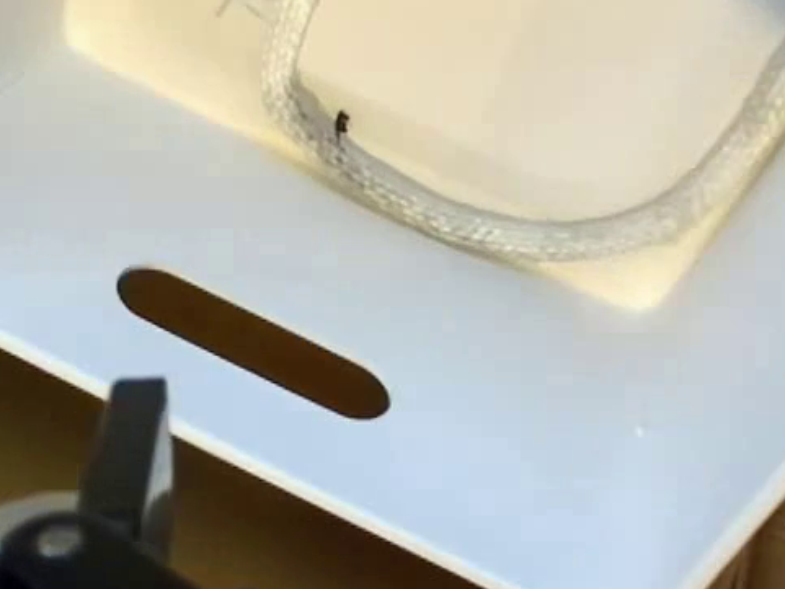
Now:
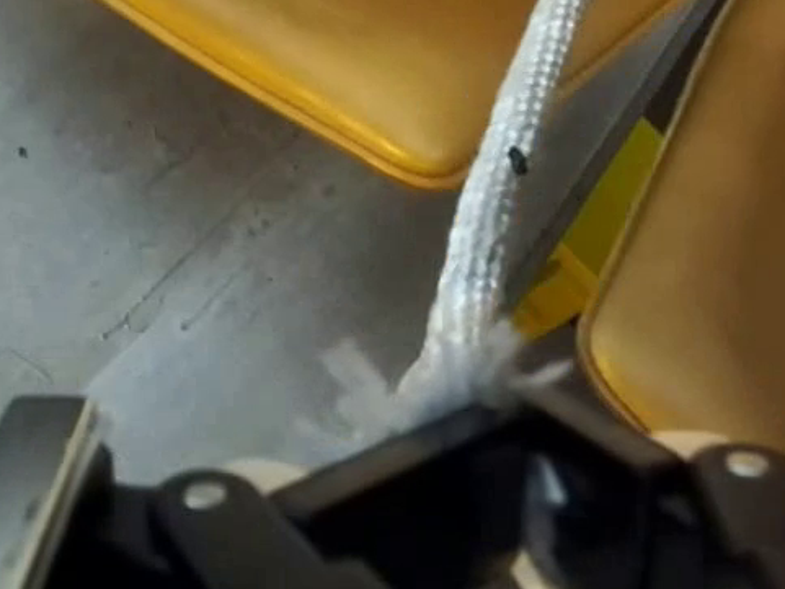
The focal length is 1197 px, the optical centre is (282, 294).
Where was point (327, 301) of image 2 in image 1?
out of view
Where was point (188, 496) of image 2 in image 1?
on the gripper
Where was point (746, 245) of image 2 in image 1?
out of view
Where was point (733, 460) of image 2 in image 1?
on the gripper
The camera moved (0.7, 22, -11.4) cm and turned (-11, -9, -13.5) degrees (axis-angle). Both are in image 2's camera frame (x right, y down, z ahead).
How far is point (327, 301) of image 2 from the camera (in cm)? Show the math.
Same point in image 1: out of view, so can't triangulate
Depth ≈ 68.4 cm
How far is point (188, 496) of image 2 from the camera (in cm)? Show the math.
Same point in image 1: it moves with the camera, so can't triangulate
Depth ≈ 12.1 cm
